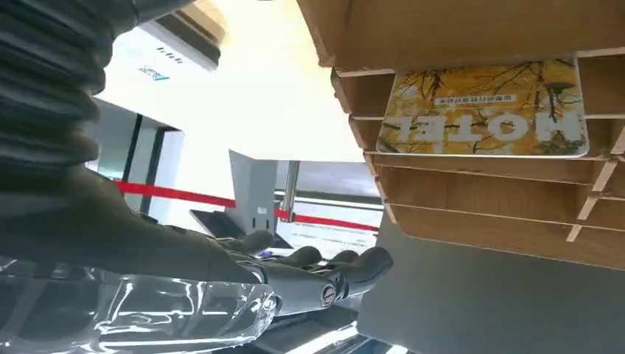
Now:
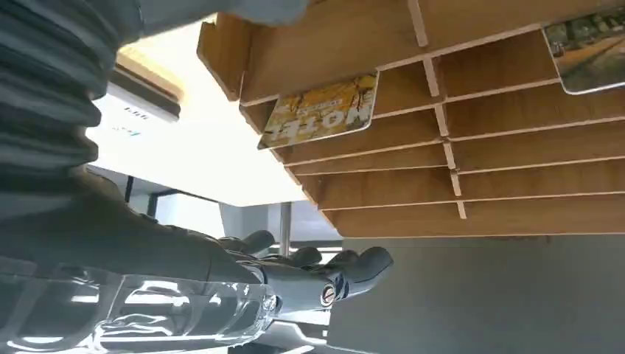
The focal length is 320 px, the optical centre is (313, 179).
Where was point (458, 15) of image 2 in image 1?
out of view
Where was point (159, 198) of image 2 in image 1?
[167, 134]
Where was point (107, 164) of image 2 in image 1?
[126, 103]
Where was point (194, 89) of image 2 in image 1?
[243, 30]
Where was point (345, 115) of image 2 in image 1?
[530, 124]
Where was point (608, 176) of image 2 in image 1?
out of view
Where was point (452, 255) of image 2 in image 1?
[508, 259]
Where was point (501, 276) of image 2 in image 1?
[566, 292]
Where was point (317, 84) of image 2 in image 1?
[467, 63]
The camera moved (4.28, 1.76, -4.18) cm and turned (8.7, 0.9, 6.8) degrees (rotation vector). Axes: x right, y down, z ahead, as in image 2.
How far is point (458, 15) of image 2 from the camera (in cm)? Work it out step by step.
In image 1: out of view, so can't triangulate
Depth ≈ 12.6 cm
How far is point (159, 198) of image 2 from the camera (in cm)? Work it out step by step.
In image 1: (167, 134)
Lens distortion: small
With the camera's turn undone = (167, 134) rotated by (-8.7, -0.9, -6.8) degrees = (160, 201)
Shift in y = 201 - 198 = 3 px, too small to triangulate
Depth ≈ 392.4 cm
